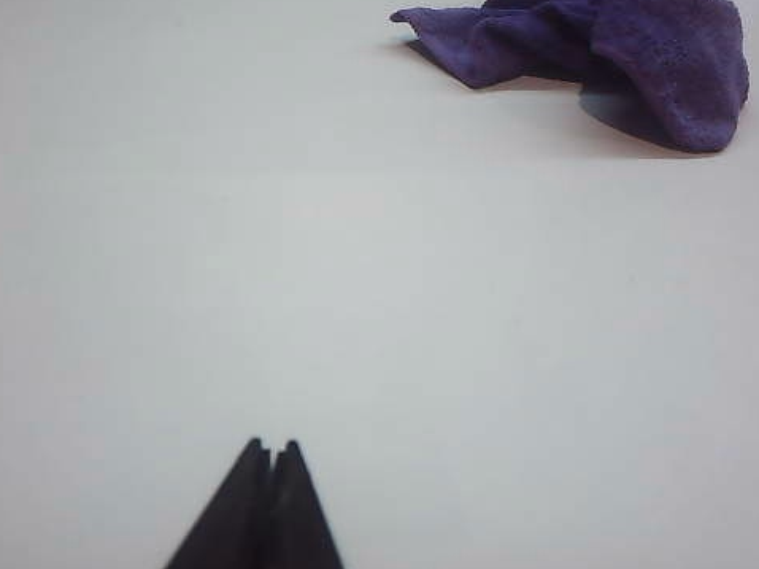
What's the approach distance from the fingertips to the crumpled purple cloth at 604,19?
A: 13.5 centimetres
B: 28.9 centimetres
B: 28.9 centimetres
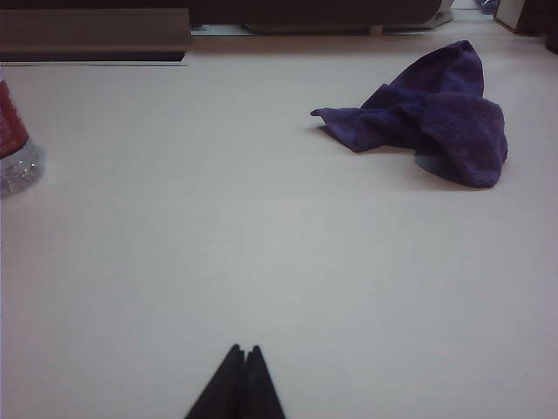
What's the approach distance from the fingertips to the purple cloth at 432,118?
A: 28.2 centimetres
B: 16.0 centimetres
A: 28.2 centimetres
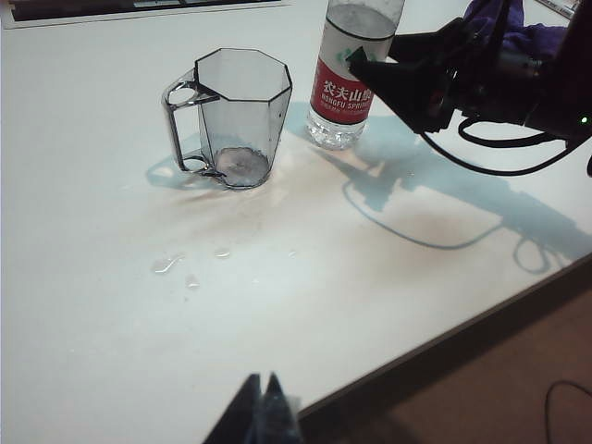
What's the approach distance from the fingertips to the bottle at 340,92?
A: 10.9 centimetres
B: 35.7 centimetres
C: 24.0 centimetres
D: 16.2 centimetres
B: 35.7 centimetres
